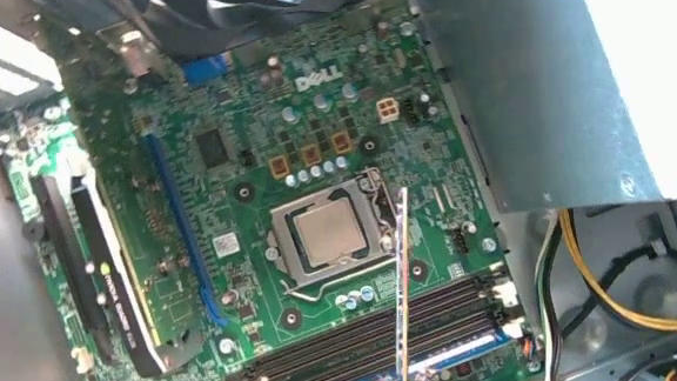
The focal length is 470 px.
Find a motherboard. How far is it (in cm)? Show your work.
Position in the image: (207, 204)
Endpoints: (44, 272), (471, 152)
Span in the image = sqrt((471 - 44)**2 + (272 - 152)**2) = 444 px
True span ~ 24.8 cm
Depth = focal length * true span / span in the image = 470 * 24.8 / 444 = 26.3 cm
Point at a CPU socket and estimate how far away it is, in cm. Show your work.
Position in the image: (335, 232)
Endpoints: (278, 252), (392, 208)
Span in the image = sqrt((392 - 278)**2 + (252 - 208)**2) = 122 px
True span ~ 6.7 cm
Depth = focal length * true span / span in the image = 470 * 6.7 / 122 = 25.8 cm
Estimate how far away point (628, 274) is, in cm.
27.9
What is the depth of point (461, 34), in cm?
23.0
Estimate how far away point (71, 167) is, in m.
0.24
